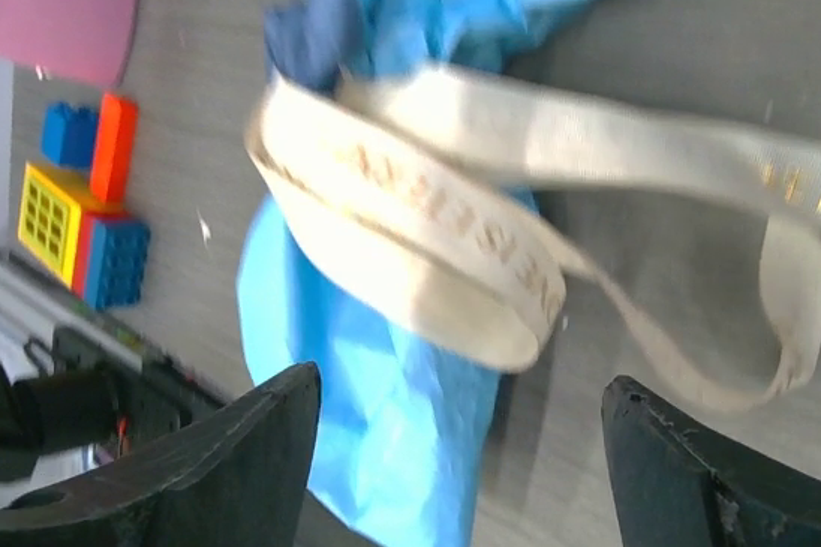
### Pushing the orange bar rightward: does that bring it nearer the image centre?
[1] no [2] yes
2

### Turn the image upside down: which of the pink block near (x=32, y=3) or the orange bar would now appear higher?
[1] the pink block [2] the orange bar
2

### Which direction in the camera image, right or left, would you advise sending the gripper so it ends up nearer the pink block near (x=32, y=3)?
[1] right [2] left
2

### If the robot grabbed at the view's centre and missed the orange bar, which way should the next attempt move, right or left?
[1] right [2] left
2

